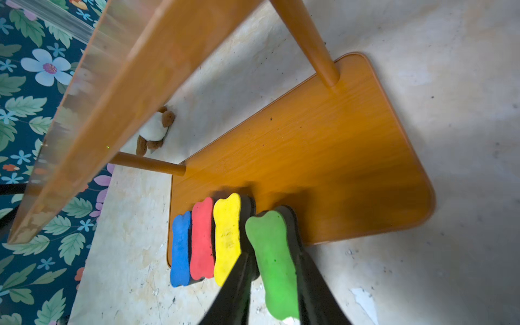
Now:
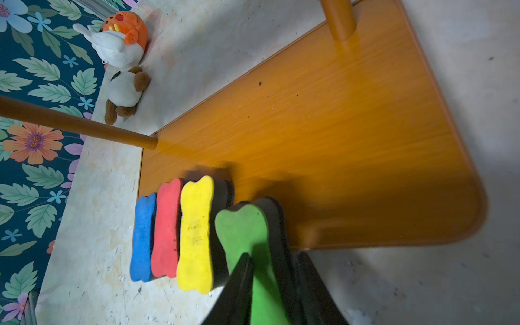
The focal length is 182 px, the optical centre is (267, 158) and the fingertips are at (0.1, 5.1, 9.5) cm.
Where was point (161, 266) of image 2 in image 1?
[199, 270]
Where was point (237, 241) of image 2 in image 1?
[263, 239]
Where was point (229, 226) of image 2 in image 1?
[256, 228]
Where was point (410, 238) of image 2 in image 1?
[389, 226]
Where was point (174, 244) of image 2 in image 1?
[210, 250]
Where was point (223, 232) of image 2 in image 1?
[252, 234]
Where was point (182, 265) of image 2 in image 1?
[218, 265]
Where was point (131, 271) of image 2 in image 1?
[171, 279]
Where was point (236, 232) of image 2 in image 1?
[262, 233]
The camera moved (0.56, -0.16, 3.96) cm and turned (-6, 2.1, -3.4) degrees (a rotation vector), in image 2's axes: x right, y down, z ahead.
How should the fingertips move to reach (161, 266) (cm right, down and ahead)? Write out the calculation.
Match in image 1: (199, 270)
Lens distortion: small
Without the rotation = (199, 270) rotated by (6, -2.1, 3.4) degrees = (190, 242)
Parallax in x = 190 - 161 = 29 px
Pixels from centre = 190 - 267 = -77 px
Depth = (focal length × move right - pixels from centre × move ahead) / parallax = (182 × 0.56 - (-77) × 3.96) / 29 = (101.92 - (-304.92)) / 29 = 406.84 / 29 = 14.0 cm
Right of the camera ≈ -8.2 cm
Down from the camera ≈ 7.8 cm
Offset = (right, down, depth) - fingertips = (-8.2, 7.8, 14.0) - (0.1, 5.1, 9.5) = (-8.3, 2.7, 4.5) cm
If I closed now, would that point be between the fingertips? no
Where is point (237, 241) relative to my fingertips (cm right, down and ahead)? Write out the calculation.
Match in image 1: (263, 239)
Lens distortion: small, but non-square pixels can throw off triangulation
Estimated depth ≈ 10.0 cm
Right of the camera ≈ -1.6 cm
Down from the camera ≈ 4.3 cm
Offset = (right, down, depth) - fingertips = (-1.6, 4.3, 10.0) - (0.1, 5.1, 9.5) = (-1.7, -0.8, 0.5) cm
If I closed now, would that point be between the fingertips? maybe
